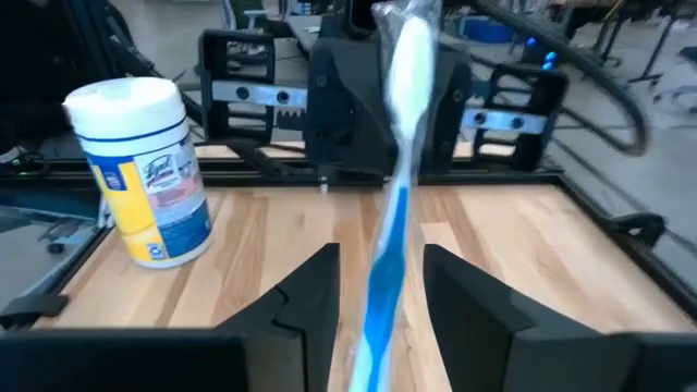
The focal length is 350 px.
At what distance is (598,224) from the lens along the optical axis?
535mm

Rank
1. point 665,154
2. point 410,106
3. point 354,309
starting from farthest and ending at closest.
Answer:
point 665,154 > point 354,309 > point 410,106

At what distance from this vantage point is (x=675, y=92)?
3950 millimetres

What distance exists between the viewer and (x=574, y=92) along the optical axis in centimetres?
398.6

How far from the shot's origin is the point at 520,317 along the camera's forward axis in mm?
62

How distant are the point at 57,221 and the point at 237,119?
1.324 meters

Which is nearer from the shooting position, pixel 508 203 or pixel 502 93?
pixel 502 93

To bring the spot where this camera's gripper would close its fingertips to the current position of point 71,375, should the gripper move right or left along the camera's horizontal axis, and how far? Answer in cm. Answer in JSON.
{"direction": "left", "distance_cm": 3.9}

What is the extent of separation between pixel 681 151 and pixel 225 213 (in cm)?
365.6

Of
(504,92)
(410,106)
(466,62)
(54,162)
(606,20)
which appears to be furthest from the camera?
(606,20)

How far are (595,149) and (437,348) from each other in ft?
10.428

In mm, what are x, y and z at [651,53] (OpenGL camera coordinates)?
(3822, 1817, -4429)

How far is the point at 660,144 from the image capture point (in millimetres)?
2942

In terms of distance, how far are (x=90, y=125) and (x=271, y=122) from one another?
0.256 m

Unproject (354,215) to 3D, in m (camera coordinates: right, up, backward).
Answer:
(0.009, -0.027, -0.553)

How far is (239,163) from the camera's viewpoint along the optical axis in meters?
0.646

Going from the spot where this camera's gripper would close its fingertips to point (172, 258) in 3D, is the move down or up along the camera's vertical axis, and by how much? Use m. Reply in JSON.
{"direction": "down", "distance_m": 0.057}

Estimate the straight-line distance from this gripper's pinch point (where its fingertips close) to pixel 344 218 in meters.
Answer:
0.436

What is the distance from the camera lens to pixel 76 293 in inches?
16.25

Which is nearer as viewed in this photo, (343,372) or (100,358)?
(100,358)

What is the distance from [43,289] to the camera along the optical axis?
0.416m

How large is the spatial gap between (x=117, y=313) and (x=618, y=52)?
6084 millimetres

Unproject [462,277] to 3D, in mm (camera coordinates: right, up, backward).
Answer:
(26, -18, -81)

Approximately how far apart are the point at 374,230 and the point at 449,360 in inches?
17.31

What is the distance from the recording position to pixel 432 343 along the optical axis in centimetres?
36.8

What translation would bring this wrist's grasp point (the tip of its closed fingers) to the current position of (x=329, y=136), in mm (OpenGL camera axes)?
(-20, 49, -65)

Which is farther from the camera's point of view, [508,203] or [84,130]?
[508,203]
